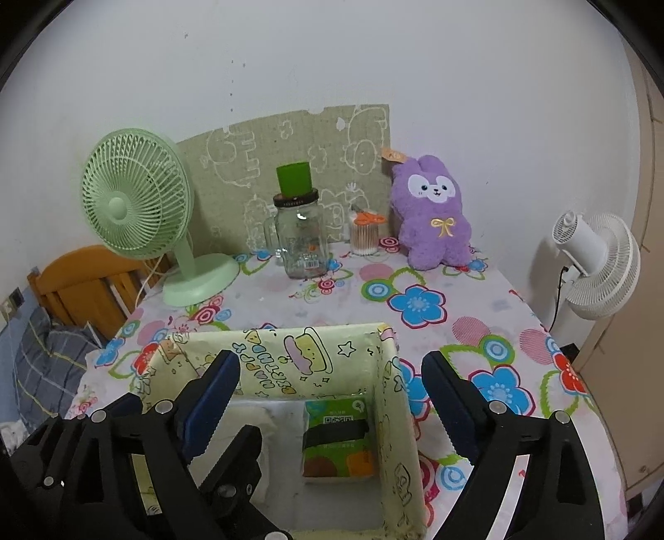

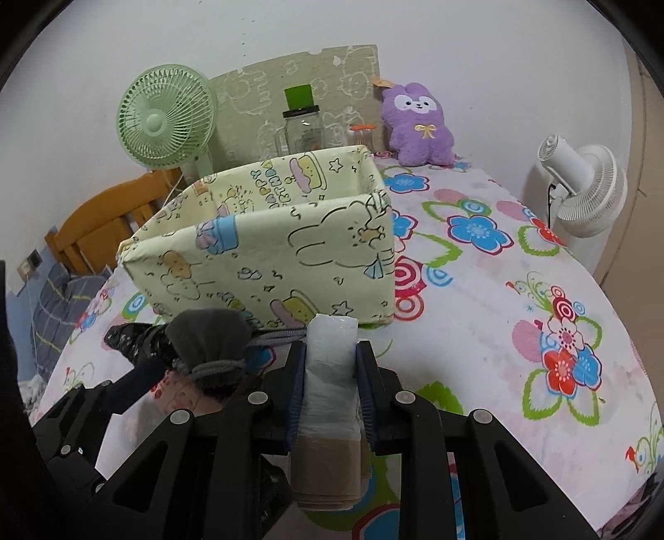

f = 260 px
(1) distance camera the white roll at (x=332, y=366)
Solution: roughly 0.112 meters
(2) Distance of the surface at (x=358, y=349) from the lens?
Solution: roughly 0.112 meters
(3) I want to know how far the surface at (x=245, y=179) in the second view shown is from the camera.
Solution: roughly 0.252 meters
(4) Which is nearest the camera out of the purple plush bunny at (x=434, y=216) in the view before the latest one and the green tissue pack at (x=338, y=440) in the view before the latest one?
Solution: the green tissue pack
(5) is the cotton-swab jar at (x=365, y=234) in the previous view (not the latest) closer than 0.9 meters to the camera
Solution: yes
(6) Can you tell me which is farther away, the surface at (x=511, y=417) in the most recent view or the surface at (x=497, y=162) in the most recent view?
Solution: the surface at (x=497, y=162) in the most recent view
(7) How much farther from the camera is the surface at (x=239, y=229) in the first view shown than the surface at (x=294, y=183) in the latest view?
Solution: 0.276 meters
